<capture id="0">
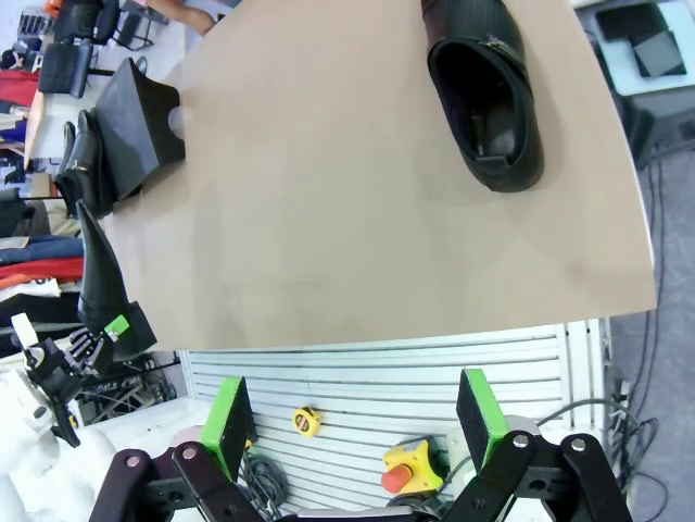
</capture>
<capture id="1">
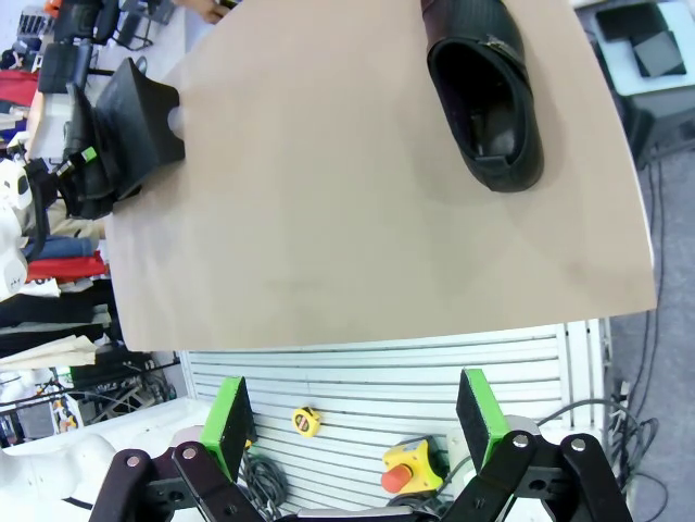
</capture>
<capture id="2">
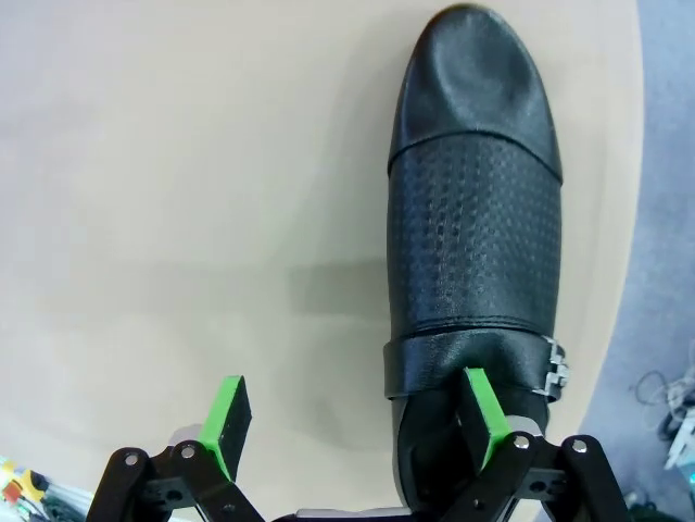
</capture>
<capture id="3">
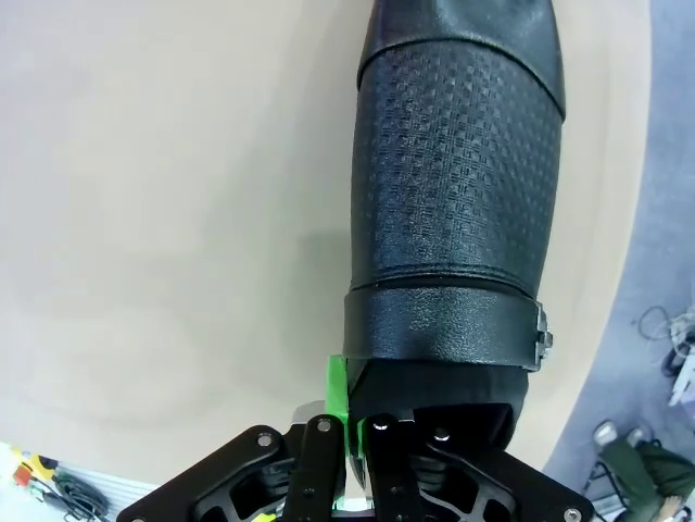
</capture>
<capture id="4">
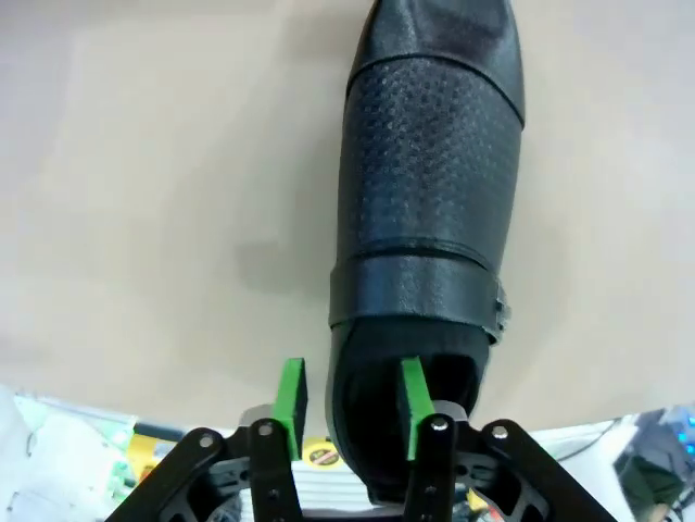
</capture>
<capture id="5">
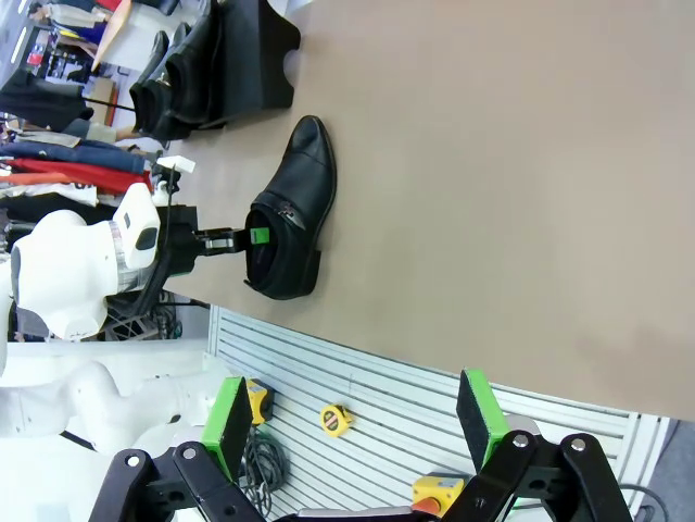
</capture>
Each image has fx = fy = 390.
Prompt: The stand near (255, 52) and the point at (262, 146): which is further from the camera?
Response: The point at (262, 146), by depth.

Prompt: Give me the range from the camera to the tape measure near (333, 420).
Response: 709 millimetres from the camera.

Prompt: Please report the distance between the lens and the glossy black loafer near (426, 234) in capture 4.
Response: It's 138 millimetres away.

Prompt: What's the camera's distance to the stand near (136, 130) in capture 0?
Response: Roughly 661 millimetres.

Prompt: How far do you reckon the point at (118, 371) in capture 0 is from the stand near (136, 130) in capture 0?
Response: That's roughly 2662 millimetres.

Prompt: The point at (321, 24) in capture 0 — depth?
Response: It's about 474 millimetres away.

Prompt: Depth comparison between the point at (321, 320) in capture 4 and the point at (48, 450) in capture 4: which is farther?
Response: The point at (48, 450) in capture 4 is deeper.

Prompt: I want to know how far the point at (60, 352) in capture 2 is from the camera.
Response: Looks like 254 millimetres.

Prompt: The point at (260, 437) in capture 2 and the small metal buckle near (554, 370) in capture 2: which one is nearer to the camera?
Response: The closer one is the small metal buckle near (554, 370) in capture 2.

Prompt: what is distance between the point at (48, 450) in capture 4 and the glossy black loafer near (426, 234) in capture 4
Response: Estimated: 605 millimetres.

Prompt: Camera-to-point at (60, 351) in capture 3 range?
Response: Roughly 243 millimetres from the viewpoint.

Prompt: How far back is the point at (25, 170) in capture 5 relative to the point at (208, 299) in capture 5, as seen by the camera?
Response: Something like 504 millimetres.

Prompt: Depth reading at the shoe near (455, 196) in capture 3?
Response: Approximately 117 millimetres.

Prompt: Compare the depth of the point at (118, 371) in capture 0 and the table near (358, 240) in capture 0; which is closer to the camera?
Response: The table near (358, 240) in capture 0 is in front.

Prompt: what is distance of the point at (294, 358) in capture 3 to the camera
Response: 234 millimetres.

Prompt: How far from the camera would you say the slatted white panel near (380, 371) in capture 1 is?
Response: It's about 653 millimetres away.

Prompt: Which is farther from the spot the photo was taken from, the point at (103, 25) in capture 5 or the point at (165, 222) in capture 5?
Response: The point at (103, 25) in capture 5 is the farther one.

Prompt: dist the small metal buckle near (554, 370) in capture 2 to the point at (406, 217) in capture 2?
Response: Looks like 88 millimetres.

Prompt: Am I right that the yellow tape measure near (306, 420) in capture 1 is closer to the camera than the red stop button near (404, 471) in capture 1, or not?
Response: Nope.

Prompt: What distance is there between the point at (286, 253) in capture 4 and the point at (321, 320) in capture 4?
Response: Around 49 millimetres.

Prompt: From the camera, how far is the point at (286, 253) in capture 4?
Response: 220 millimetres.

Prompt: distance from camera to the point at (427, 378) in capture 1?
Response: That's 598 millimetres.

